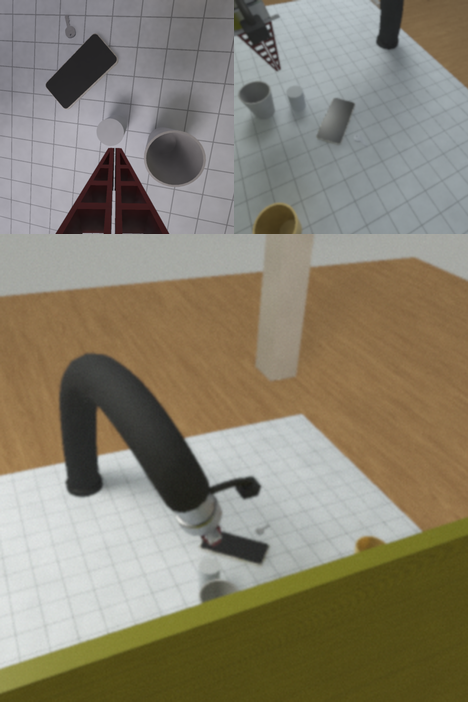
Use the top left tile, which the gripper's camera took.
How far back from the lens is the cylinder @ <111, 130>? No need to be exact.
around 21 cm
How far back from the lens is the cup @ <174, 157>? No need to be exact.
around 24 cm
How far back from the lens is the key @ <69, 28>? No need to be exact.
around 26 cm
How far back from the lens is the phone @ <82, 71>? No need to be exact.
around 26 cm
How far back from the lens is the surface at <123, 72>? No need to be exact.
around 26 cm
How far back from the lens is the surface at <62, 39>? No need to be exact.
around 27 cm
